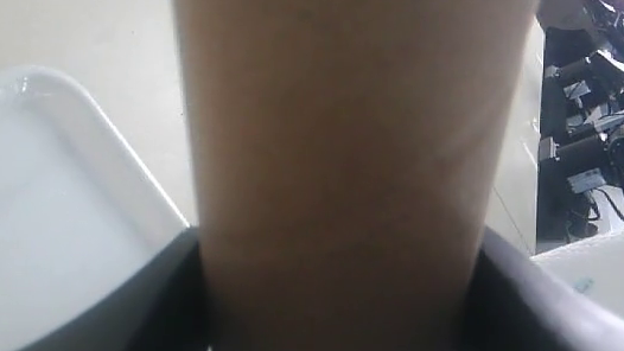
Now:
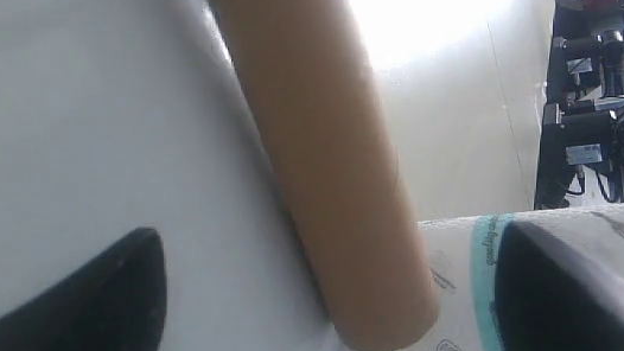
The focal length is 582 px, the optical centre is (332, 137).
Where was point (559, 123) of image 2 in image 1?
[554, 157]
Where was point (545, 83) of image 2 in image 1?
[536, 119]
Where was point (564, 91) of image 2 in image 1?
[567, 118]
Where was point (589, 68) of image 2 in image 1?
[586, 89]
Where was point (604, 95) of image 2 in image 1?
[603, 114]
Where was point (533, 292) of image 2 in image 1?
on the gripper
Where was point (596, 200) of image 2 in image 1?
[615, 222]
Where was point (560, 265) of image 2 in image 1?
on the gripper
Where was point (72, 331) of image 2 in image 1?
on the gripper
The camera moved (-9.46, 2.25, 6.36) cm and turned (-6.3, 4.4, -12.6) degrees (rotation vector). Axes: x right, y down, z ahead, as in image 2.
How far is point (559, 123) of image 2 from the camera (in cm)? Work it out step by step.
In image 1: (554, 157)
Lens distortion: small
Without the rotation = (554, 157) rotated by (6.3, -4.4, 12.6) degrees = (502, 136)
Disparity in x = 502 - 559 = -57 px
Pixels from centre = 502 - 332 = 170 px
Depth = (focal length * move right - pixels from centre * move ahead) / disparity = (582 * (-9.46) - 170 * 6.36) / (-57) = (-5505.72 - 1081.2) / (-57) = -6586.92 / (-57) = 115.6 cm
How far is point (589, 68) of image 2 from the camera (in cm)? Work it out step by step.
In image 1: (586, 89)
Lens distortion: small
Without the rotation = (586, 89) rotated by (6.3, -4.4, 12.6) degrees = (548, 78)
Disparity in x = 548 - 589 = -41 px
Pixels from centre = 548 - 332 = 216 px
Depth = (focal length * move right - pixels from centre * move ahead) / disparity = (582 * (-9.46) - 216 * 6.36) / (-41) = (-5505.72 - 1373.76) / (-41) = -6879.48 / (-41) = 167.8 cm
